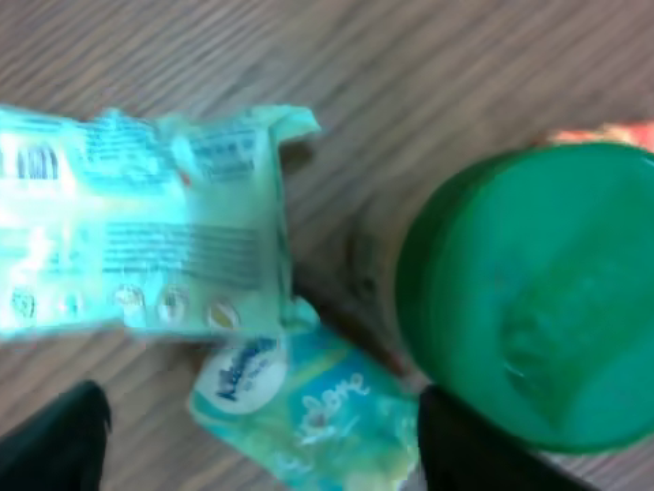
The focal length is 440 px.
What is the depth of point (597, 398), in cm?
9.3
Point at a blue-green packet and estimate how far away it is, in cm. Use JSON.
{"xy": [304, 411], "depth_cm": 14.0}
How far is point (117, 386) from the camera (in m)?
0.176
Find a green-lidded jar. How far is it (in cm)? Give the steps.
Position in the image: (556, 292)
Edges: (553, 145), (553, 450)
Apparent size = 450 − 145 = 305 px
Physical size ≈ 6.4 cm
Distance from the camera = focal length × physical size ÷ apparent size = 440 × 6.4 ÷ 305 = 9.2 cm
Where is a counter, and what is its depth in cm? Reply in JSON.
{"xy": [413, 82], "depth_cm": 16.9}
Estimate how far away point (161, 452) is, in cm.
17.8
